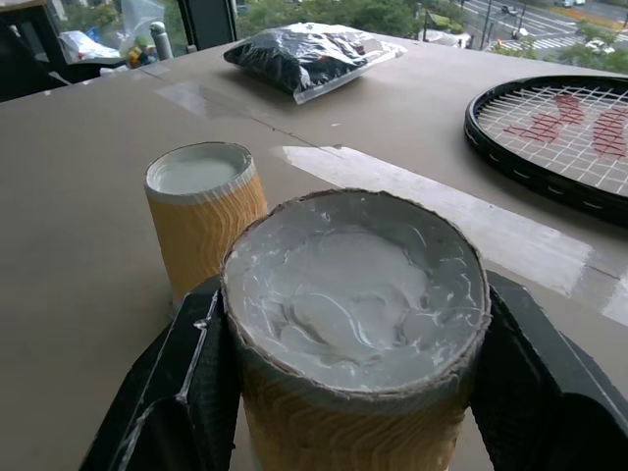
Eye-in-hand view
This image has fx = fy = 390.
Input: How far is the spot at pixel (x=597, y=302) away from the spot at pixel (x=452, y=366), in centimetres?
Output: 19 cm.
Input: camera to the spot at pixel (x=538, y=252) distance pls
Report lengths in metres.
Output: 0.24 m.
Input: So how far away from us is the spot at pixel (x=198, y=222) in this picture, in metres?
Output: 0.18 m.
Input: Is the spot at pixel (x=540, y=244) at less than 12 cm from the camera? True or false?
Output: False.
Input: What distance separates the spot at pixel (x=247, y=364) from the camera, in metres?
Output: 0.07 m.
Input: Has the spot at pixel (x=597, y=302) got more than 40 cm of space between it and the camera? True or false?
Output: False.
